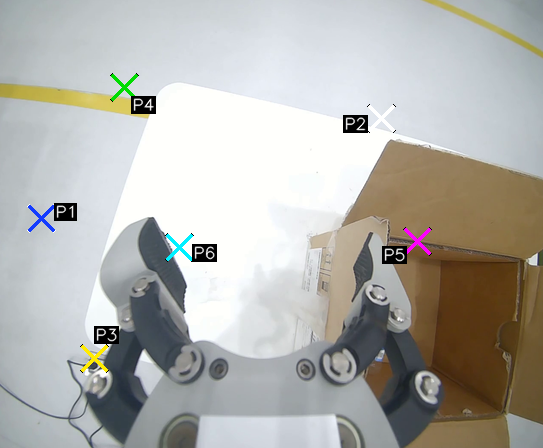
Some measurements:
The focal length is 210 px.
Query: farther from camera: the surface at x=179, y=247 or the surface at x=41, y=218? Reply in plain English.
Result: In terms of distance to the camera, between the surface at x=179, y=247 and the surface at x=41, y=218 the larger belongs to the surface at x=41, y=218.
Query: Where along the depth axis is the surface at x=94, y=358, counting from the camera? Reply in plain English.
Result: The picture puts the surface at x=94, y=358 at a depth of 0.854 meters.
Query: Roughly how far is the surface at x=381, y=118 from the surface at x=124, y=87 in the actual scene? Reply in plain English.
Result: In the real scene, the surface at x=381, y=118 and the surface at x=124, y=87 are separated by 1.472 meters, point to point.
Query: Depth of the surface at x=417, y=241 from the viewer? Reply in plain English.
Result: The surface at x=417, y=241 sits 0.273 meters from the camera.
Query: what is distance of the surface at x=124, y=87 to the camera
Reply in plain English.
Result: The picture puts the surface at x=124, y=87 at a depth of 1.062 meters.
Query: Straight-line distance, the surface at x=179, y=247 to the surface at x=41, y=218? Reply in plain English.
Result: A string stretched from the surface at x=179, y=247 to the surface at x=41, y=218 would measure 1.130 meters.
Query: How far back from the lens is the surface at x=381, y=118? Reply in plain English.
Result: The surface at x=381, y=118 appears at a camera distance of 1.172 meters.
